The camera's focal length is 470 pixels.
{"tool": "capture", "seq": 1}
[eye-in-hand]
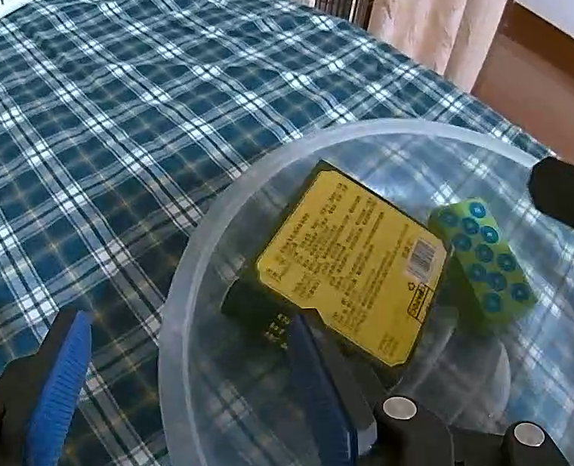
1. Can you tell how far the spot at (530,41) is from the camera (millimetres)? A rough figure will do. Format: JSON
{"result_mm": 2114}
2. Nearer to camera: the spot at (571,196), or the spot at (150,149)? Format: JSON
{"result": "spot at (571,196)"}
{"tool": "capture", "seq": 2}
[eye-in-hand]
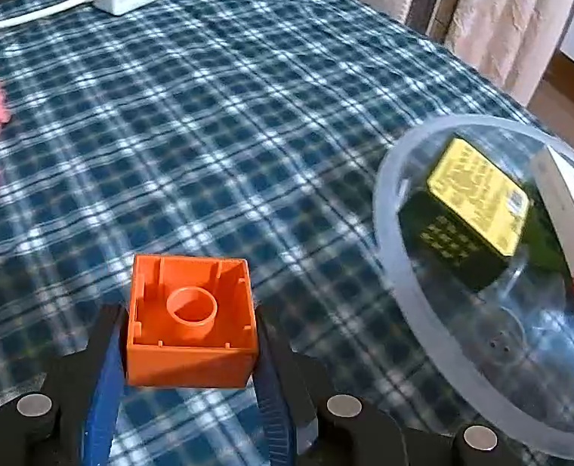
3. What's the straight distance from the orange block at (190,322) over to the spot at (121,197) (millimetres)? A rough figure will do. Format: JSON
{"result_mm": 151}
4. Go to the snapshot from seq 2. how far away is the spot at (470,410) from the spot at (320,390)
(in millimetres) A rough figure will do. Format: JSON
{"result_mm": 147}
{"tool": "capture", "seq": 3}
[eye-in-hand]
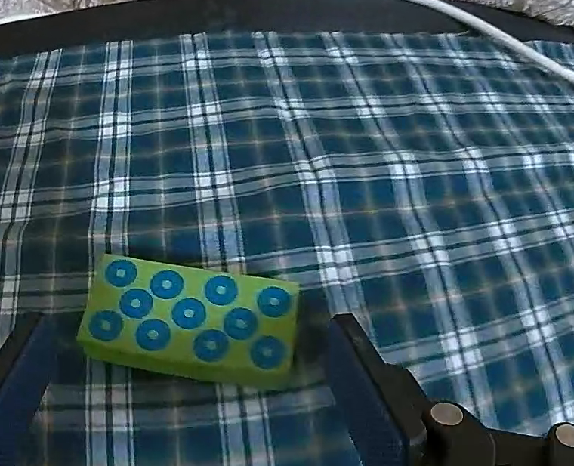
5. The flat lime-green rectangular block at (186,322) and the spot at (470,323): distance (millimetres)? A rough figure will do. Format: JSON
{"result_mm": 98}
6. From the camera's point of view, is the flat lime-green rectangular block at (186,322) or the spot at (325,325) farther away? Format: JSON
{"result": "spot at (325,325)"}
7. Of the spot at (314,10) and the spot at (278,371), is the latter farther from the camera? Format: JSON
{"result": false}
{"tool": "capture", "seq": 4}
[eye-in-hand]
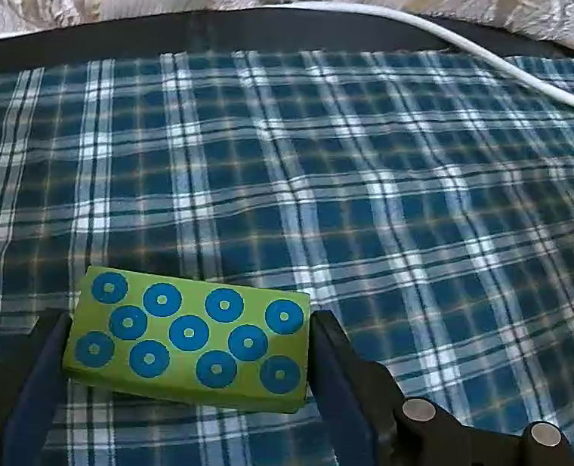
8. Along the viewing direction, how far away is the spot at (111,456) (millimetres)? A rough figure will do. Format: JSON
{"result_mm": 117}
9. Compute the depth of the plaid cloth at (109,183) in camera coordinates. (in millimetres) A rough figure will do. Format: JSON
{"result_mm": 173}
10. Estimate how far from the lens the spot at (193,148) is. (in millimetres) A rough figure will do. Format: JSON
{"result_mm": 190}
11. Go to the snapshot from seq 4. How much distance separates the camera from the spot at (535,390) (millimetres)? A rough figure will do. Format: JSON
{"result_mm": 150}
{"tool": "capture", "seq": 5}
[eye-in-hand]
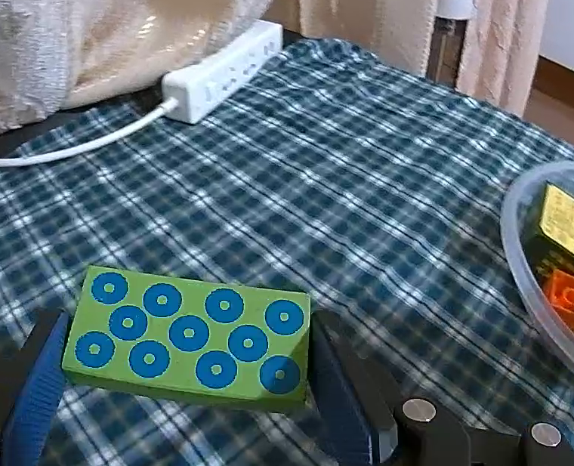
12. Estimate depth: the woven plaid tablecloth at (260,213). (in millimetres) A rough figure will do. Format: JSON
{"result_mm": 326}
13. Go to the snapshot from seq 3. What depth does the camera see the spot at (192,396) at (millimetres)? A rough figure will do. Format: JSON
{"result_mm": 128}
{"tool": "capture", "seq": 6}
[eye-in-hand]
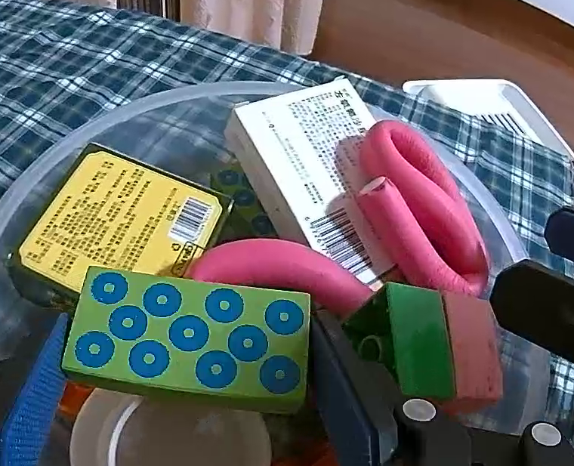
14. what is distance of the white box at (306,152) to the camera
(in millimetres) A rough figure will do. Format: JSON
{"result_mm": 182}
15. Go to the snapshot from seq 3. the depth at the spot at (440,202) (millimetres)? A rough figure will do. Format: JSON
{"result_mm": 183}
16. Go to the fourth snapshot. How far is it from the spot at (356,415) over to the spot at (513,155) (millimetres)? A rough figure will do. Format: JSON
{"result_mm": 192}
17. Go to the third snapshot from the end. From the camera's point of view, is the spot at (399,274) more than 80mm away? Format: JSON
{"result": true}
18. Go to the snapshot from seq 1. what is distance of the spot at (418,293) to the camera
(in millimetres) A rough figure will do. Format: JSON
{"result_mm": 160}
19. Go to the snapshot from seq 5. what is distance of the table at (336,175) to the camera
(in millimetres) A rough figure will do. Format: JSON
{"result_mm": 360}
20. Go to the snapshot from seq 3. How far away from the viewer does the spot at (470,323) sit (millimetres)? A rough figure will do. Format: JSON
{"result_mm": 155}
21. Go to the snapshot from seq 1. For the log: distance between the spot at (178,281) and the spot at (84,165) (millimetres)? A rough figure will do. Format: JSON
{"result_mm": 101}
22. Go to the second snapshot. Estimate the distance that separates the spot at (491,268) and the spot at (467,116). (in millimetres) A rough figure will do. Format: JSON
{"result_mm": 115}
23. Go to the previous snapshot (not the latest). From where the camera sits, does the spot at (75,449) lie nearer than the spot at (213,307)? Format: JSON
{"result": false}
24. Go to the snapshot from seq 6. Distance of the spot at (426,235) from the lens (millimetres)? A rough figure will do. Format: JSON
{"result_mm": 178}
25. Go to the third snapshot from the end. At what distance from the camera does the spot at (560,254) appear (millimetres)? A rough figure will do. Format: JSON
{"result_mm": 190}
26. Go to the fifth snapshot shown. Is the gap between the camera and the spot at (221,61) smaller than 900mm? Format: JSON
{"result": true}
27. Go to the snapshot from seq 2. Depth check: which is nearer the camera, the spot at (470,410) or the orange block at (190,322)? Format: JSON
{"result": "orange block at (190,322)"}
